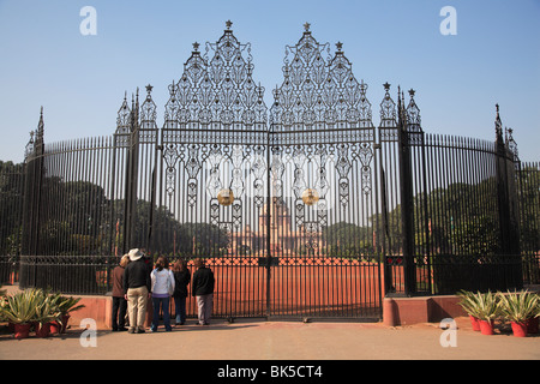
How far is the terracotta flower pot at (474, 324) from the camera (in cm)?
859.4
